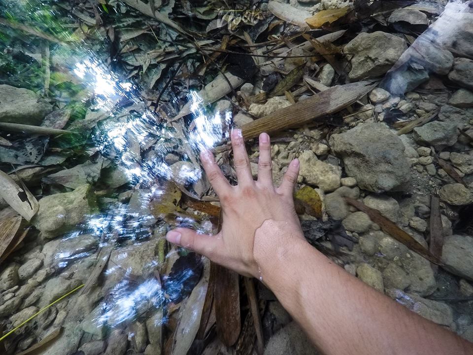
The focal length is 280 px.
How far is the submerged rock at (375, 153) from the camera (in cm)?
40.7
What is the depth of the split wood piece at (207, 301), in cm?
38.0
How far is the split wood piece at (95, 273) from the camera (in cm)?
41.3
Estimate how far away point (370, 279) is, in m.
0.373
